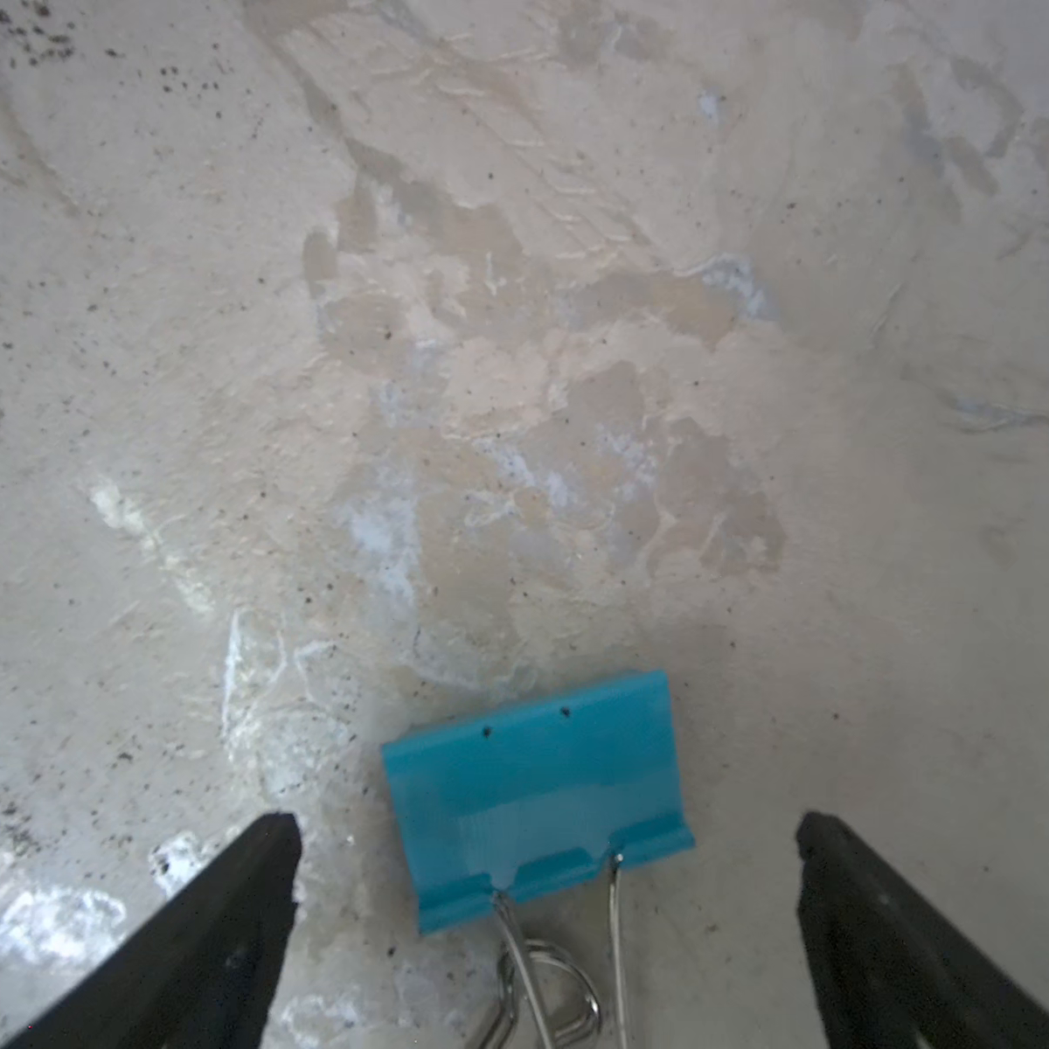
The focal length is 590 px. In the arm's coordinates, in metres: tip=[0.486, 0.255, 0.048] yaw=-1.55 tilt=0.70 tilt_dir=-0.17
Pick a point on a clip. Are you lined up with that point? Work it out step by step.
Clip: at (537, 801)
Spot straight below the gripper: (544, 841)
Error right in the picture ~ -0.002 m
Error up in the picture ~ 0.007 m
Picture right, in the arm's axes = (cos(yaw), sin(yaw)) = (cos(-1.55), sin(-1.55)) = (0.021, -1.000)
Picture up, in the arm's axes = (-sin(yaw), cos(yaw)) = (1.000, 0.021)
Move = error right * picture right + error up * picture up = -0.002 * (0.021, -1.000) + 0.007 * (1.000, 0.021) = (0.007, 0.002) m
New position = tip + move = (0.486, 0.255) + (0.007, 0.002) = (0.493, 0.257) m
Distance to move = sqrt(0.007**2 + 0.002**2) = 0.007 m
Lined up (within 0.02 m)? 0.007 < 0.02, so yes
